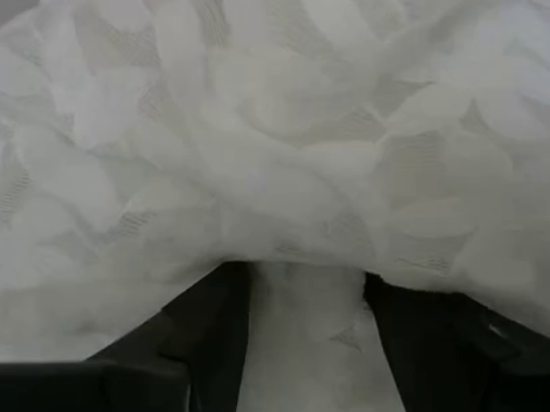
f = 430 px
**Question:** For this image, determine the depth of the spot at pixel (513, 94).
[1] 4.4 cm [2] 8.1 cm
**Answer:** 2

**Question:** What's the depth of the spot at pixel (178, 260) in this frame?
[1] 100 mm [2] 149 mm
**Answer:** 1

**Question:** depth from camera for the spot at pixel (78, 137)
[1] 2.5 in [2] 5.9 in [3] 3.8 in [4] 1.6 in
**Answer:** 3

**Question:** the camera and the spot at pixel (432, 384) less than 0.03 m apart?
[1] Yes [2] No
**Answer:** 2

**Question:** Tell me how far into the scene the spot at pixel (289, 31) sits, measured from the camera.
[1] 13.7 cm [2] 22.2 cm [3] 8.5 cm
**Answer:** 3

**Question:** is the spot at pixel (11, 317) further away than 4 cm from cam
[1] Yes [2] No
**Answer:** 1

